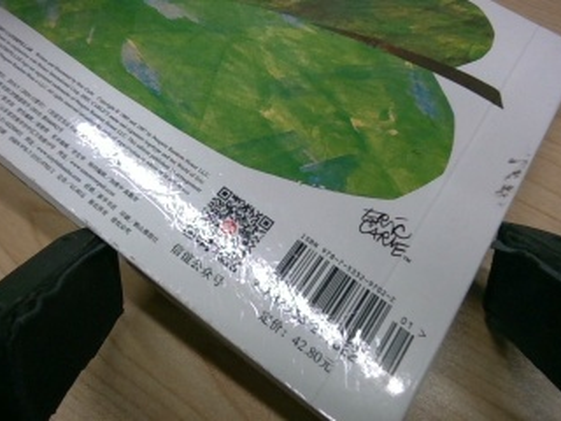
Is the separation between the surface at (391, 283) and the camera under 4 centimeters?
no
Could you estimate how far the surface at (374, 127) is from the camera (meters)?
about 0.100 meters
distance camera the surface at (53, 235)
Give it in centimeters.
about 10.7 centimeters
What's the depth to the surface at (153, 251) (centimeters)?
about 8.3 centimeters
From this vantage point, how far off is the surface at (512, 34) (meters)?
about 0.119 meters
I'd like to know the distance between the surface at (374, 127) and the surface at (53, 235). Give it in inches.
about 3.7 inches
